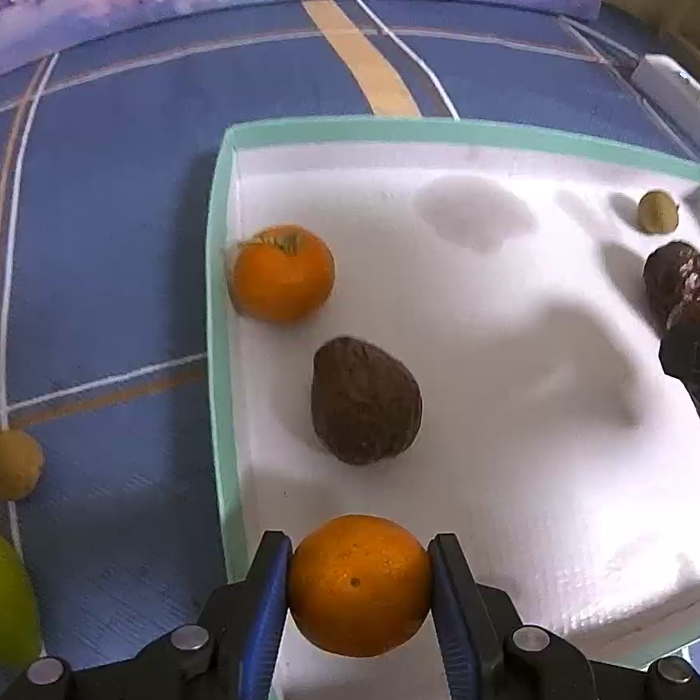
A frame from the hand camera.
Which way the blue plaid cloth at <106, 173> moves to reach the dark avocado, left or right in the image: right.
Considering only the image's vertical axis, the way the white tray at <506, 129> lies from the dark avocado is up.
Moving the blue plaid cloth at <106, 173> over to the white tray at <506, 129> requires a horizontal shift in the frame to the right.
